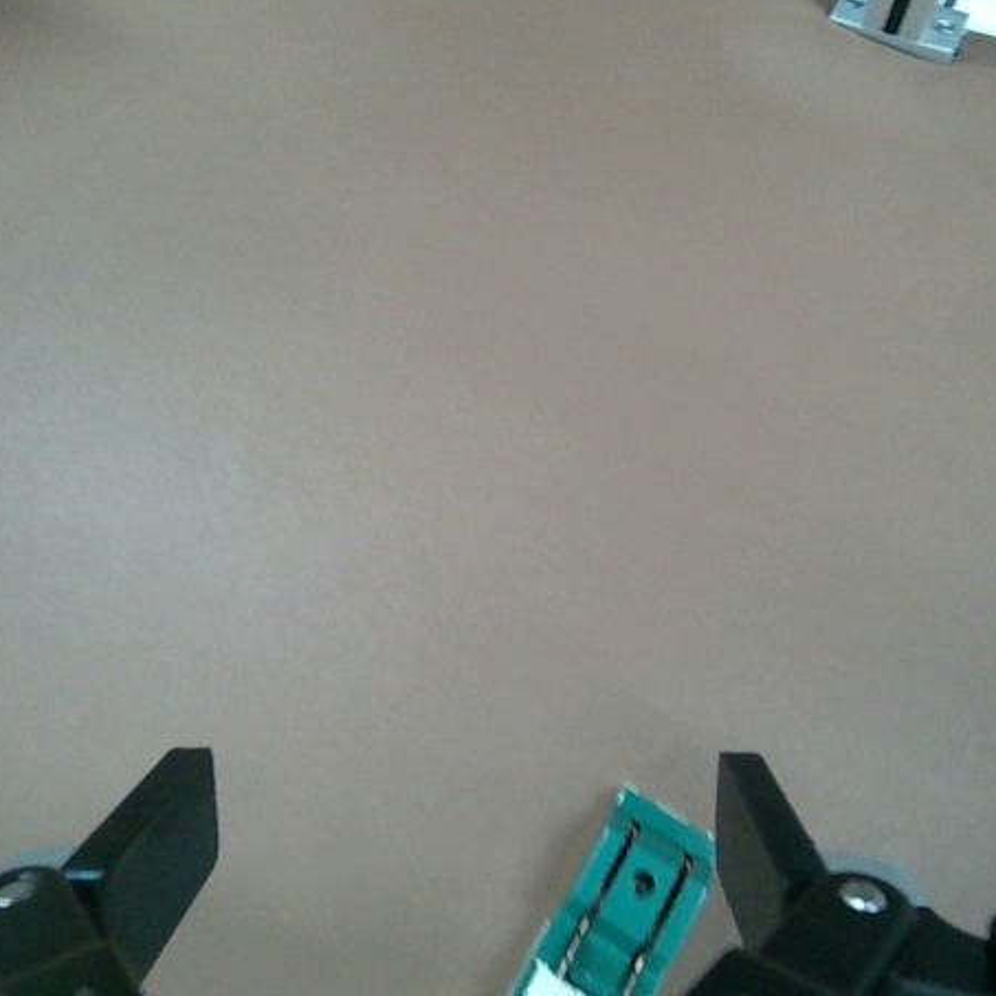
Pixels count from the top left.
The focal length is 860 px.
- How far is the fingertip position from the point seen at x=627, y=920?
- 16.8 centimeters
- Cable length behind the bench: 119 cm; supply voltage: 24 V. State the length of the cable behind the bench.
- 119 cm
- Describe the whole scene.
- A wrist camera looks down on a plain, greyish-brown surface, with two black gripper fingers at the lower left and lower right. A teal-green part with two long slots and a round hole lies near the right finger, partly cut off by the bottom edge. A bit of silver metal hardware shows in the top right corner.
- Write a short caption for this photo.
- Gripper above a mostly bare tabletop
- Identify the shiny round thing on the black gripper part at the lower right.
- It is a metal screw head.
